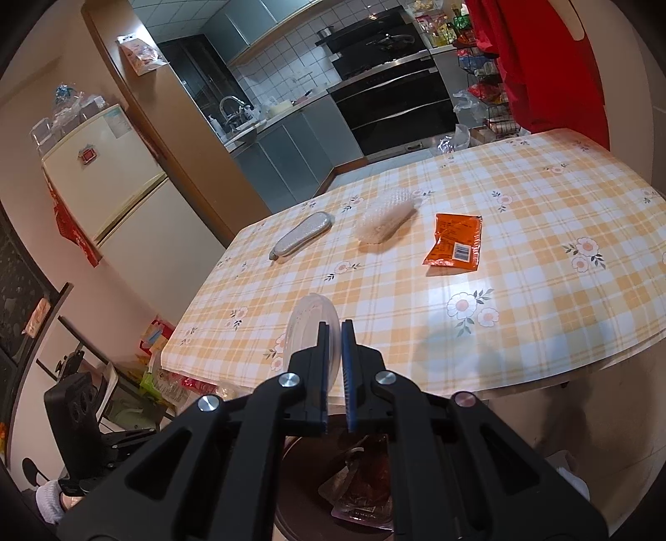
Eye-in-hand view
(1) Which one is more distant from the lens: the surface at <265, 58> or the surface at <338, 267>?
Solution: surface at <265, 58>
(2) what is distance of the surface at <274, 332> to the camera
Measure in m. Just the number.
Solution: 0.42
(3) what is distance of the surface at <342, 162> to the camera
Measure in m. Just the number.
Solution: 2.27
